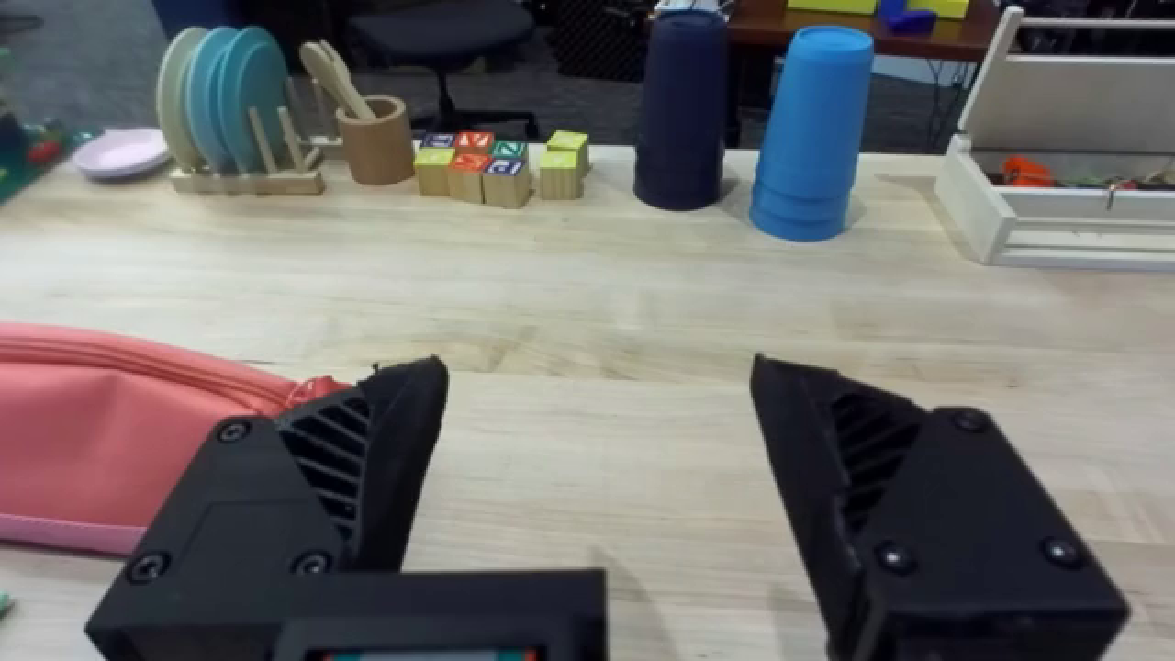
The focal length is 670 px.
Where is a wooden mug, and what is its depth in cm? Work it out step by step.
Location: (377, 138)
Edges: (368, 96), (385, 184)
Apparent size = sqrt((385 - 368)**2 + (184 - 96)**2) = 90 px
True size ~ 7.9 cm
Distance = focal length * true size / apparent size = 670 * 7.9 / 90 = 58.8 cm
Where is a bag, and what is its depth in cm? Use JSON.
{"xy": [116, 401], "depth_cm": 28.4}
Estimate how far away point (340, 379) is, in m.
0.402
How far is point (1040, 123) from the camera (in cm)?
52.3
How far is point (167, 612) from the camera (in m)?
0.097
